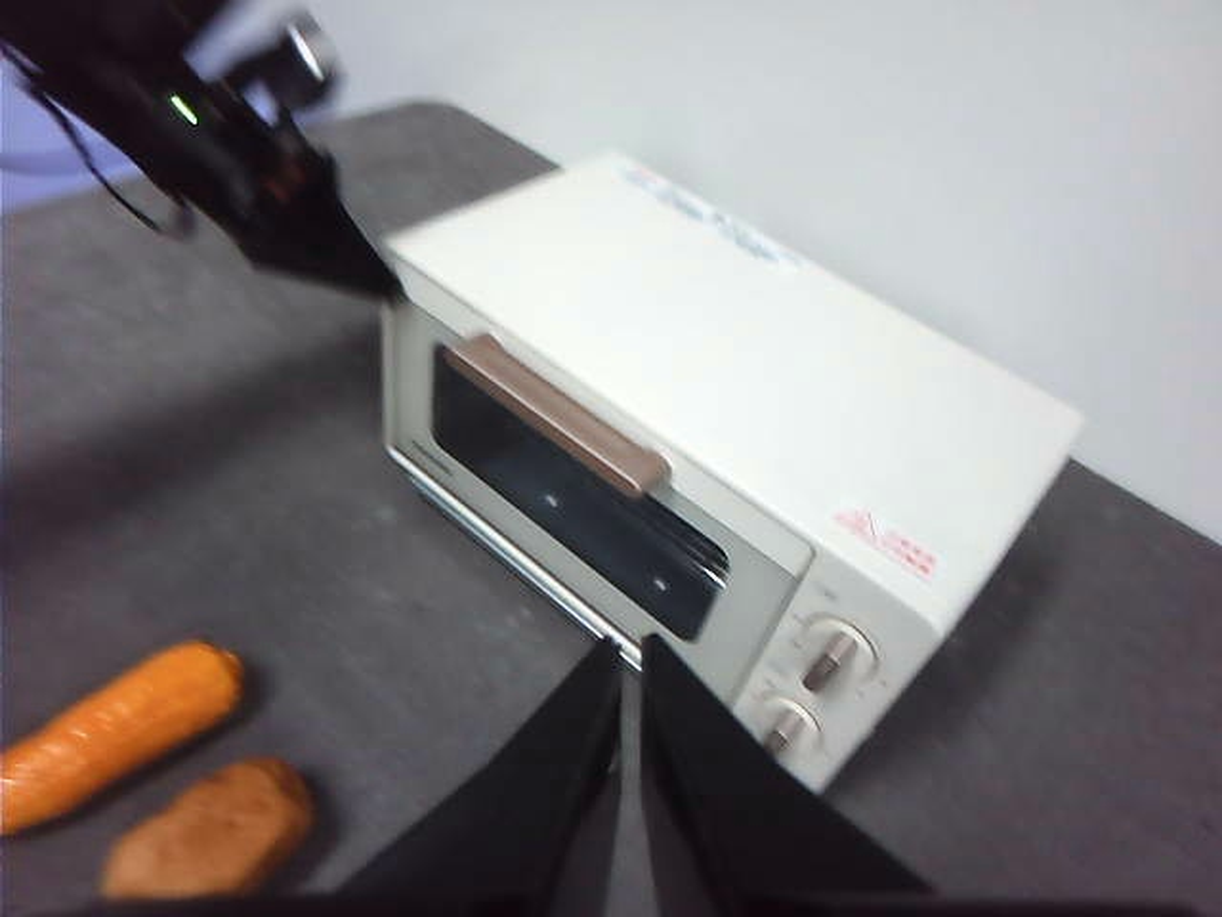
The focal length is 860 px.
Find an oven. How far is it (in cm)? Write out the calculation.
Position in the image: (762, 362)
Edge pixels: (407, 227), (963, 614)
Span in the image = √((963 − 407)² + (614 − 227)²) = 677 px
Real span ≈ 35.1 cm
Distance = focal length × real span / span in the image = 860 × 35.1 / 677 = 44.6 cm
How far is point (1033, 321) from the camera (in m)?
0.748
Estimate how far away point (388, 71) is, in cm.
109.2
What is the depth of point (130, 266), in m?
0.724
